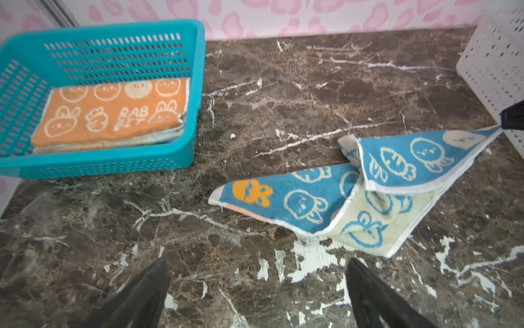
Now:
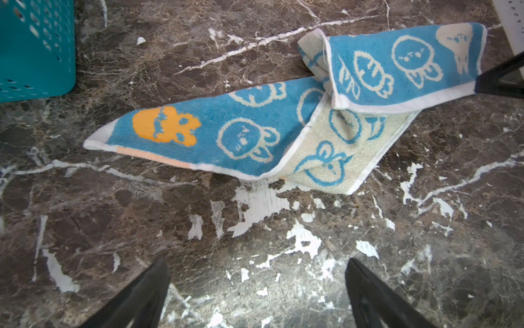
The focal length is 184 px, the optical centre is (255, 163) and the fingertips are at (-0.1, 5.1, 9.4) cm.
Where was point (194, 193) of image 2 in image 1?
[263, 242]
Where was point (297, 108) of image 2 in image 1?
[339, 185]
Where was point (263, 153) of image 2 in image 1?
[315, 216]
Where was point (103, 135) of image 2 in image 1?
[217, 195]
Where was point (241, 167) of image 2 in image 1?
[300, 225]
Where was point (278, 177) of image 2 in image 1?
[327, 236]
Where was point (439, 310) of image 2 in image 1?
out of view
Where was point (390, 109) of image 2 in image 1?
[415, 189]
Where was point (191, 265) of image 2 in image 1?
[258, 302]
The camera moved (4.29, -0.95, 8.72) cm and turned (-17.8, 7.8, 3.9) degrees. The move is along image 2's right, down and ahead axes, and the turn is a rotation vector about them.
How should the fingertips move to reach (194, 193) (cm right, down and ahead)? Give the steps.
Same point in image 1: (263, 242)
Lens distortion: small
Corrected for the turn = (263, 242) rotated by (17.8, -7.8, -3.9) degrees = (241, 181)
Shift in x = 241 − 194 = 47 px
Pixels from centre = 241 − 255 = -14 px
Depth = (focal length × move right − pixels from centre × move ahead) ÷ shift = (184 × 4.29 − (-14) × 8.72) ÷ 47 = (789.36 − (-122.08)) ÷ 47 = 911.44 ÷ 47 = 19.4 cm
Right of the camera ≈ -6.3 cm
Down from the camera ≈ 2.9 cm
Offset = (right, down, depth) − fingertips = (-6.3, 2.9, 19.4) − (-0.1, 5.1, 9.4) = (-6.2, -2.2, 10.0) cm
If I closed now, would that point be between the fingertips? no
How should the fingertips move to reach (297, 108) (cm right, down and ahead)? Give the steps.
Same point in image 1: (339, 185)
Lens distortion: small, but non-square pixels can throw off triangulation
Estimated depth ≈ 20.1 cm
Right of the camera ≈ 4.6 cm
Down from the camera ≈ -5.6 cm
Offset = (right, down, depth) − fingertips = (4.6, -5.6, 20.1) − (-0.1, 5.1, 9.4) = (4.7, -10.7, 10.7) cm
If I closed now, would that point be between the fingertips? no
